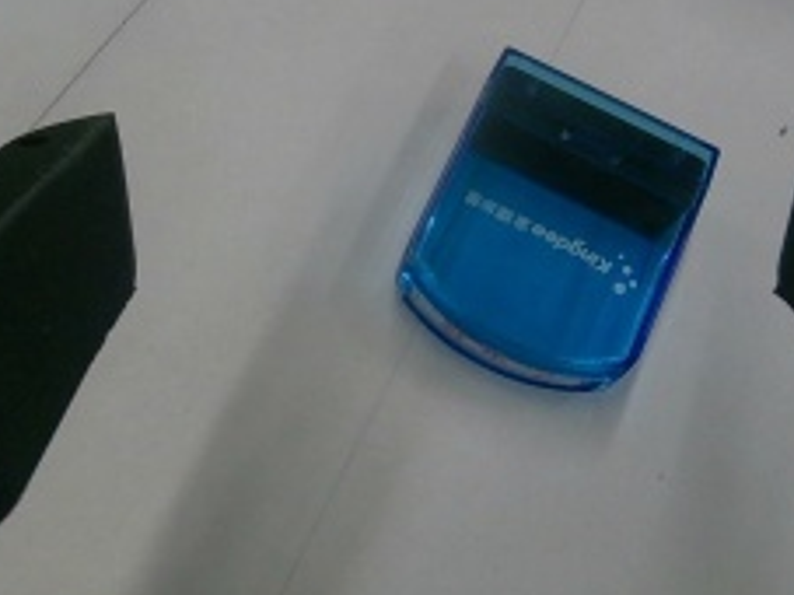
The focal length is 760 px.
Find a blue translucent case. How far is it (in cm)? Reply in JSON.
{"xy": [561, 211], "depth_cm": 14.9}
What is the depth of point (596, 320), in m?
0.140
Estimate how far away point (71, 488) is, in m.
0.134
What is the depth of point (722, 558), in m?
0.145
